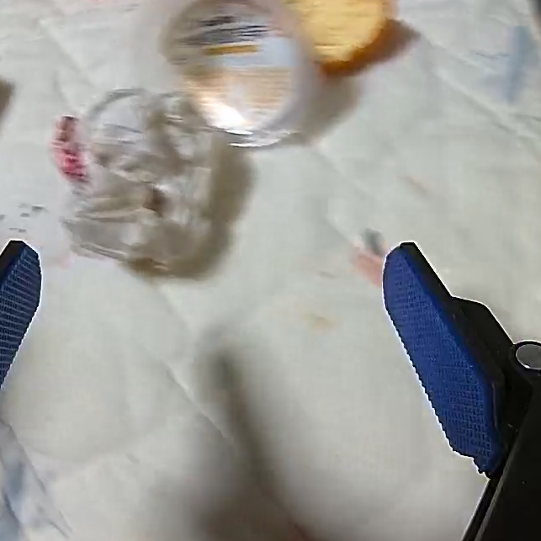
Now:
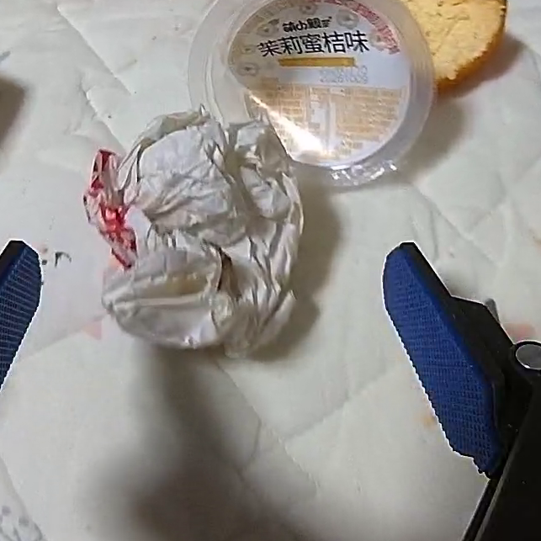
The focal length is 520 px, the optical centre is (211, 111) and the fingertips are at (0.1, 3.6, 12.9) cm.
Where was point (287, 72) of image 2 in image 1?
[209, 60]
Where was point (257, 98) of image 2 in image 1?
[191, 82]
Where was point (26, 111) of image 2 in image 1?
[12, 104]
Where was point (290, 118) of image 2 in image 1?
[214, 95]
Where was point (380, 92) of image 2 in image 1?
[275, 70]
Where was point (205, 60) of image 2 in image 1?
[149, 54]
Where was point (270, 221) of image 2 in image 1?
[186, 163]
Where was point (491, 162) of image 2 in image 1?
[379, 126]
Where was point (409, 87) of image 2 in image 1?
[297, 64]
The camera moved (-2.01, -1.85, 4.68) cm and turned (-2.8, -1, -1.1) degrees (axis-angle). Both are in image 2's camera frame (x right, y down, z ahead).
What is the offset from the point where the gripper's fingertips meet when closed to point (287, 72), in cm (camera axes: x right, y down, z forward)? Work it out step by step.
Same point in image 1: (209, 60)
Lens distortion: small
Corrected for the turn = (209, 60) rotated by (2.8, 1, 1.1) degrees = (219, 34)
Parallax in x = 219 − 287 = -68 px
Pixels from centre = 219 − 211 = 8 px
Depth = (focal length × move right − pixels from centre × move ahead) / parallax = (520 × (-2.01) − 8 × 4.68) / (-68) = (-1045.2 − 37.44) / (-68) = -1082.64 / (-68) = 15.9 cm
Right of the camera = (x − centre x) × depth / focal length = (287 − 211) × 15.9 / 520 = 2.3 cm
Down from the camera = (y − centre y) × depth / focal length = (72 − 111) × 15.9 / 520 = -1.2 cm
Offset = (right, down, depth) − fingertips = (2.3, -1.2, 15.9) − (0.1, 3.6, 12.9) = (2.2, -4.8, 3.0) cm
Would closing now pinch that exact spot? no
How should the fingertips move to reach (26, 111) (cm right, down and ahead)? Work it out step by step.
Same point in image 1: (12, 104)
Lens distortion: small
Corrected for the turn = (12, 104) rotated by (2.8, 1, 1.1) degrees = (22, 75)
Parallax in y = 75 − 111 = -36 px
Pixels from centre = 75 − 111 = -36 px
Depth = (focal length × move down − pixels from centre × move ahead) / parallax = (520 × (-1.85) − (-36) × 4.68) / (-36) = (-962 − (-168.48)) / (-36) = -793.52 / (-36) = 22.0 cm
Right of the camera ≈ -8.2 cm
Down from the camera ≈ 0.0 cm
Offset = (right, down, depth) − fingertips = (-8.2, 0.0, 22.0) − (0.1, 3.6, 12.9) = (-8.3, -3.6, 9.1) cm
Would closing now pinch that exact spot? no
